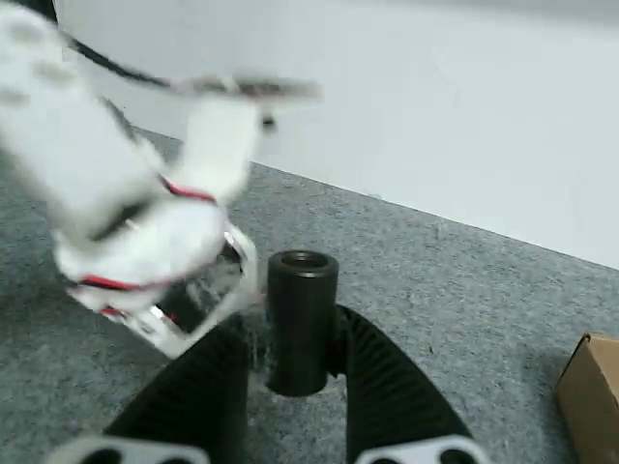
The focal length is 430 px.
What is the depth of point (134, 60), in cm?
59.6
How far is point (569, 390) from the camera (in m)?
0.26
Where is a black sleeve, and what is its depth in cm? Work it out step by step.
Position in the image: (301, 309)
Endpoints: (266, 321), (335, 325)
Span in the image = √((335 − 266)² + (325 − 321)²) = 69 px
True span ≈ 2.0 cm
Distance = focal length × true span / span in the image = 430 × 2.0 / 69 = 12.5 cm
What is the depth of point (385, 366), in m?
0.10
